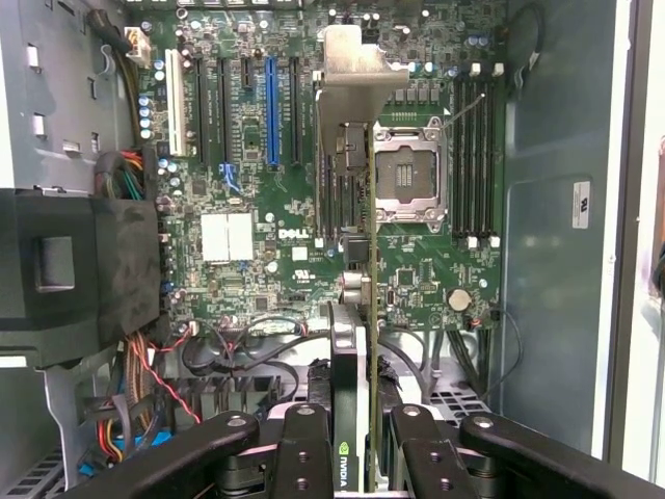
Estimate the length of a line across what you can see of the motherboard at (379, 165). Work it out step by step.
Real size ≈ 30.3 cm
Endpoints: (159, 165), (502, 165)
Size in the image = 502 - 159 = 343 px
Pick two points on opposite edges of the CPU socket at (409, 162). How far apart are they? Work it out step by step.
Real size ≈ 8.4 cm
Endpoints: (408, 127), (413, 222)
Size in the image = sqrt((413 - 408)^2 + (222 - 127)^2) = 95 px
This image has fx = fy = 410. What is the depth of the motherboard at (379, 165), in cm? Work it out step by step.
Depth = focal length * real size / size in the image = 410 * 30.3 / 343 = 36.2 cm
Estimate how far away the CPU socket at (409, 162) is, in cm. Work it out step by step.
Depth = focal length * real size / size in the image = 410 * 8.4 / 95 = 36.3 cm
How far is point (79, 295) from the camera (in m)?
0.243
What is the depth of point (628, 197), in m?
0.223
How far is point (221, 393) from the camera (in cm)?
31.1
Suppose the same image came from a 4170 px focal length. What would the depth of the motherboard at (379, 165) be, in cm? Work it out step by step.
Depth = focal length * real size / size in the image = 4170 * 30.3 / 343 = 368.4 cm
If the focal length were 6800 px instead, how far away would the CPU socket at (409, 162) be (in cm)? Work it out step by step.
Depth = focal length * real size / size in the image = 6800 * 8.4 / 95 = 601.3 cm
